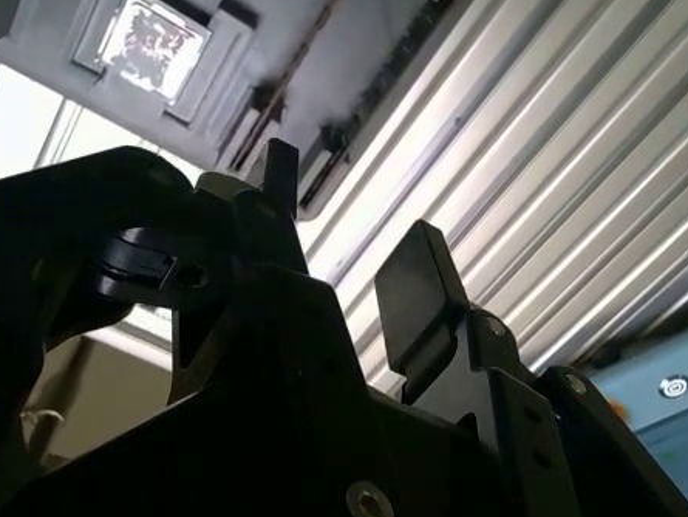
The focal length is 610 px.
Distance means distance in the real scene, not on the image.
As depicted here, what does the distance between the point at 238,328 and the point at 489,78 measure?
22.5 centimetres

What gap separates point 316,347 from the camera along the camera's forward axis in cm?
8.3

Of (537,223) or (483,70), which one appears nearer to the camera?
(483,70)

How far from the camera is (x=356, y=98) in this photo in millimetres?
273

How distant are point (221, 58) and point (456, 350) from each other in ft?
0.60

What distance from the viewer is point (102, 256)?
0.09 metres

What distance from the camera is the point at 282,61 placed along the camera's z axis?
262 millimetres

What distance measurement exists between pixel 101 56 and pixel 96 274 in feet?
0.62

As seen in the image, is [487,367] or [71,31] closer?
[487,367]

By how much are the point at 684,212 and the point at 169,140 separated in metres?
0.27

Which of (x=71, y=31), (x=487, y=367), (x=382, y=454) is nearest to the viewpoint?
(x=382, y=454)

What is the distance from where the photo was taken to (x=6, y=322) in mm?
68

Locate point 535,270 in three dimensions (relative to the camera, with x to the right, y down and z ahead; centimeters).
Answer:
(10.6, 0.6, 34.2)

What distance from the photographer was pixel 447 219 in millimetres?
321

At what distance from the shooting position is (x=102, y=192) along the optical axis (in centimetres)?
9.5

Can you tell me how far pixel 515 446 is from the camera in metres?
0.08

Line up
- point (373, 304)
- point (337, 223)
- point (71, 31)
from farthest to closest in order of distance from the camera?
point (373, 304) → point (337, 223) → point (71, 31)

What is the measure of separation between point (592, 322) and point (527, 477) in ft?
1.02

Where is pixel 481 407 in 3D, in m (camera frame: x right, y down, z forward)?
(0.021, 0.023, 0.096)

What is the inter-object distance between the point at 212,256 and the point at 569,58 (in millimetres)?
235

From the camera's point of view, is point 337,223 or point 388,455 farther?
point 337,223

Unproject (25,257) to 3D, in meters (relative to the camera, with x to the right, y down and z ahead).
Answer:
(-0.041, 0.000, 0.077)

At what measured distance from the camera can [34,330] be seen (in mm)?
69
